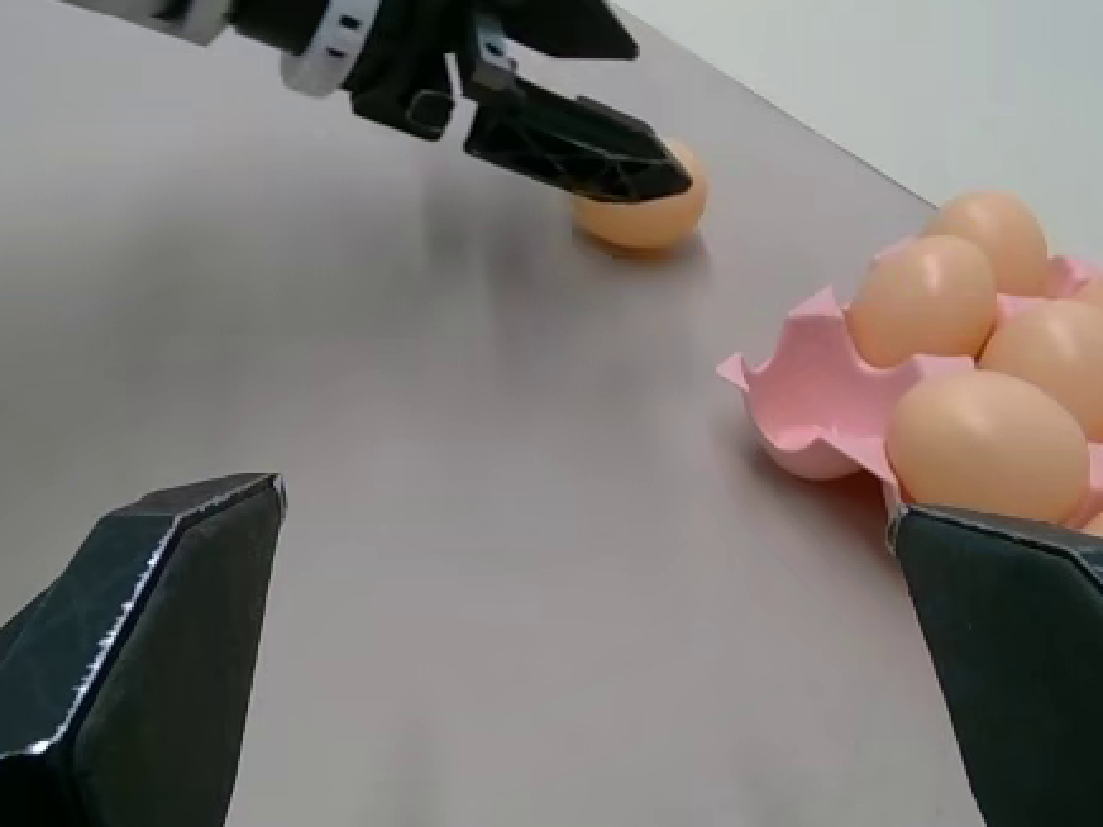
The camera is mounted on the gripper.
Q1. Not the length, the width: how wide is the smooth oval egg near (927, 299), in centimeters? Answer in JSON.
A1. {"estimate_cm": 4.2}

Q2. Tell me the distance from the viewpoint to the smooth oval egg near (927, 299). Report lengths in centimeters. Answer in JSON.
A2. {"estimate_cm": 28.6}

